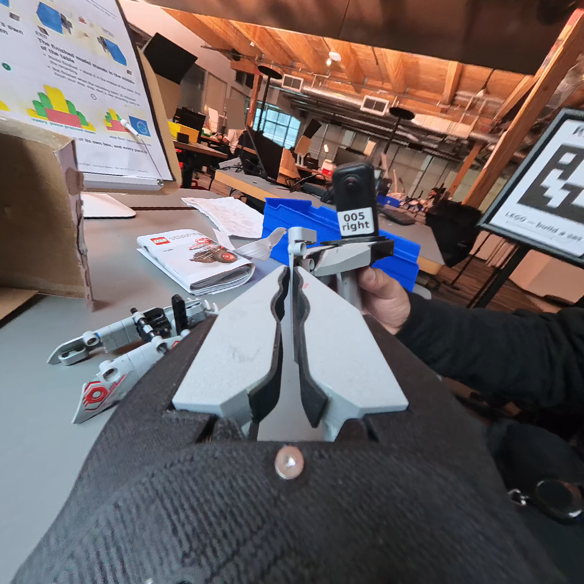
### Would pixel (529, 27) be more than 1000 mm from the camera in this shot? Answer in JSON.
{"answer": true}

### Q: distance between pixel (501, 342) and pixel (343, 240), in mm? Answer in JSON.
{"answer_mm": 214}

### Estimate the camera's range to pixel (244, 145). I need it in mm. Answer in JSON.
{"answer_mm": 3094}

